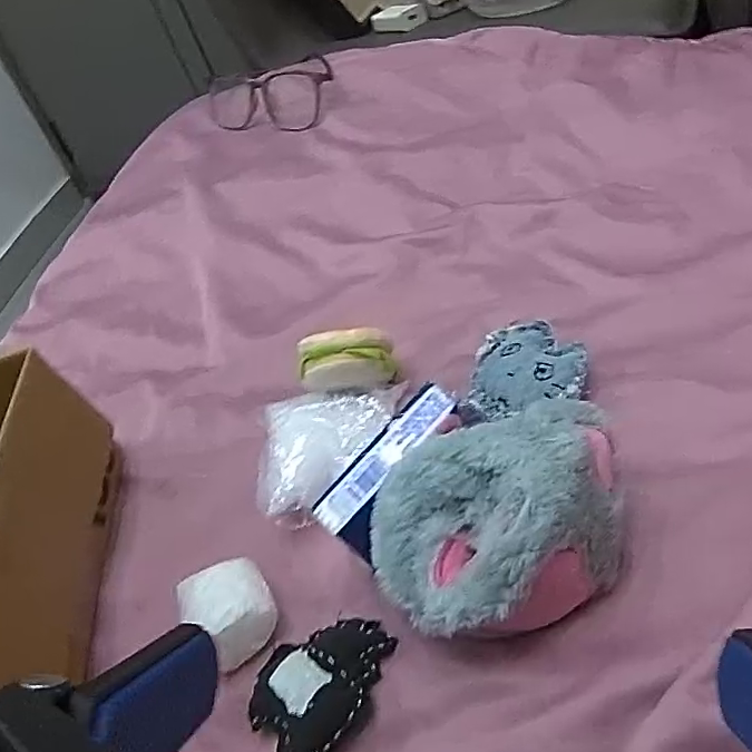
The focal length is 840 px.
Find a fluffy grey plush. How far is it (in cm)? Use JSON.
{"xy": [498, 530], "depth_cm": 28.8}
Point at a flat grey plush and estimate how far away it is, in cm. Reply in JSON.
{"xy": [537, 364], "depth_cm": 38.5}
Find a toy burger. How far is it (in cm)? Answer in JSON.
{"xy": [348, 358], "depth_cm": 40.7}
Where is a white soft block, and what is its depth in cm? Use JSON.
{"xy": [230, 599], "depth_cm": 34.8}
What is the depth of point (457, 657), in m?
0.325
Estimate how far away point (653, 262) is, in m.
0.438
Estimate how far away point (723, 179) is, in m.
0.464
